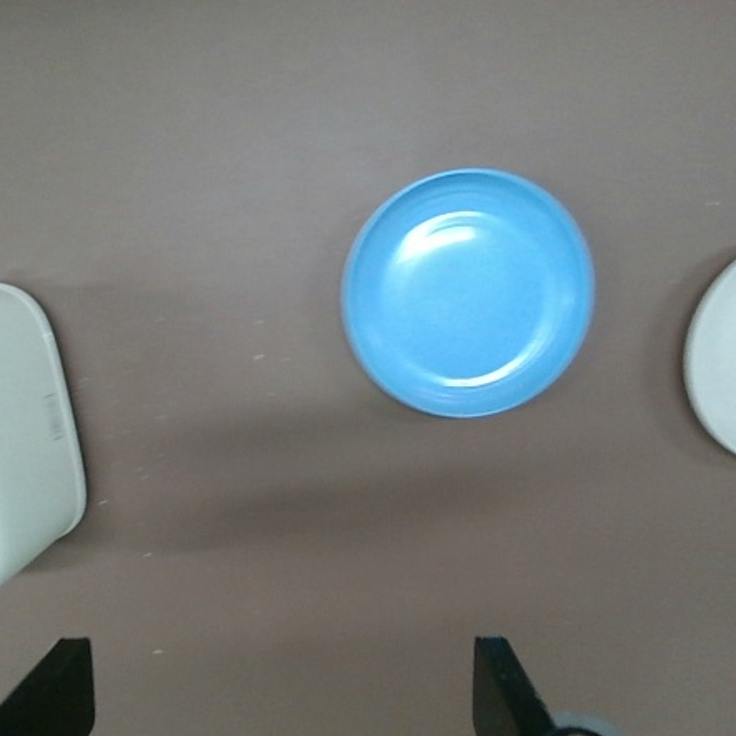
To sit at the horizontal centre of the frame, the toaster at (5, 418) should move right.
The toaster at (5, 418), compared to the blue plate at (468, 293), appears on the left side in the image.
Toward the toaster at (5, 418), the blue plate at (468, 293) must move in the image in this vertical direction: down.
